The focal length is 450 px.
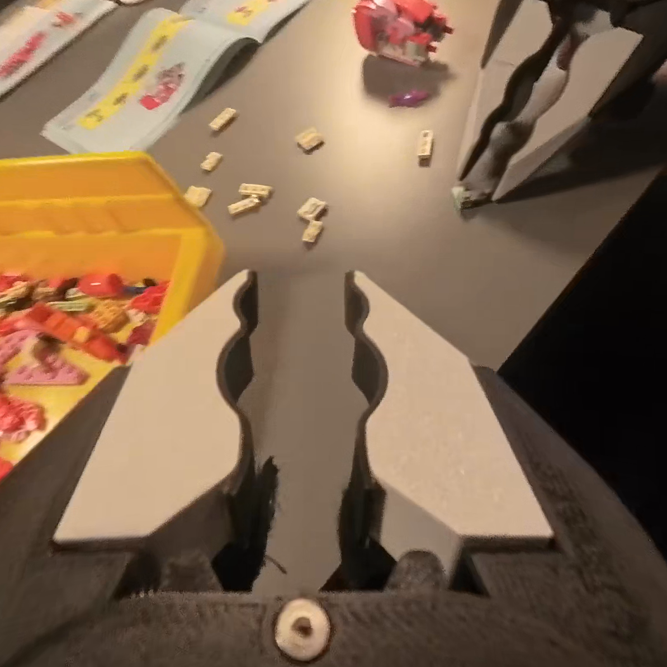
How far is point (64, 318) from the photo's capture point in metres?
0.290

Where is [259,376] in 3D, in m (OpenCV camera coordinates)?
(-0.046, 0.025, 0.265)

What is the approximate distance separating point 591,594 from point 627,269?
1.169 ft

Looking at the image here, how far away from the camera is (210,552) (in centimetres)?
7.2

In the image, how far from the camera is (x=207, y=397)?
86 millimetres

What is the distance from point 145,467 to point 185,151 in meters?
0.358

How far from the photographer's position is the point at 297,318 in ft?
0.915

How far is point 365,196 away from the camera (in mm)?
314

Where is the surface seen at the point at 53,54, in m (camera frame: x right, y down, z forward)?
(-0.314, -0.312, 0.475)

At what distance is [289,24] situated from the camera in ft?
1.392

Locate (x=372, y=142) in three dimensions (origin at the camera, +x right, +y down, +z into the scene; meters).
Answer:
(0.027, -0.143, 0.336)

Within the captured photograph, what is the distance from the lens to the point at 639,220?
376 mm

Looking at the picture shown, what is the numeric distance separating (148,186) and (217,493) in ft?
0.682

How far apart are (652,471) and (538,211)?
0.171 metres

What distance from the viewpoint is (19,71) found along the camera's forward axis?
1.538ft

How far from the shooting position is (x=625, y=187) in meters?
0.282
